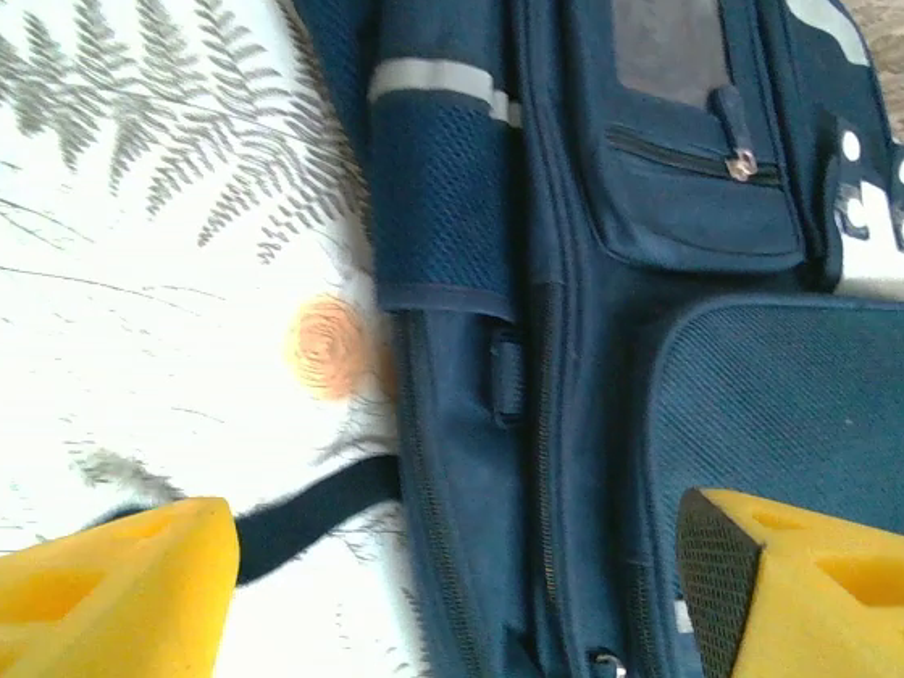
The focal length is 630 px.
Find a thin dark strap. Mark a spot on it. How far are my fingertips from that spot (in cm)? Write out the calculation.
Where the fingertips would meet: pixel (459, 521), depth ~ 9.4 cm
Thin dark strap: pixel (313, 509), depth ~ 22.4 cm
Ahead = object depth - fingertip depth = 22.4 - 9.4 = 13.0 cm
Right of the fingertips ~ -5.0 cm
Down from the fingertips ~ 4.3 cm
Total distance = sqrt(ahead**2 + right**2 + down**2) = sqrt(13.0**2 + (-5.0)**2 + 4.3**2) = 14.6 cm
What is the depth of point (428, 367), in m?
0.207
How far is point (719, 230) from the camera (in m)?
0.234
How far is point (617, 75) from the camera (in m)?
0.237
